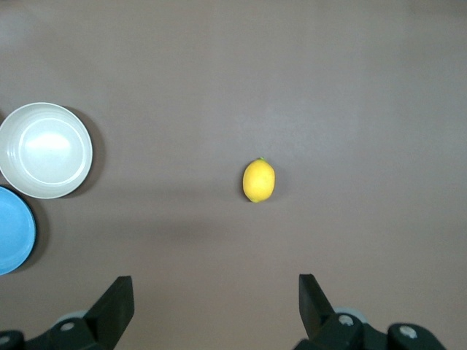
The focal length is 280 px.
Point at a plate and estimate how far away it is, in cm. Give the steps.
Position in the image: (46, 146)
Endpoints: (46, 103), (46, 197)
Apparent size = 197 - 103 = 94 px
Actual size ~ 19.6 cm
Distance from the camera = focal length * actual size / apparent size = 280 * 19.6 / 94 = 58.4 cm
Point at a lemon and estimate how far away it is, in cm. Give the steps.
Position in the image: (260, 175)
Endpoints: (259, 158), (259, 201)
Apparent size = 201 - 158 = 43 px
Actual size ~ 8.7 cm
Distance from the camera = focal length * actual size / apparent size = 280 * 8.7 / 43 = 56.7 cm
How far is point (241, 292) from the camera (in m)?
0.63
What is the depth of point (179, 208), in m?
0.61
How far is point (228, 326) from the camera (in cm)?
63.2
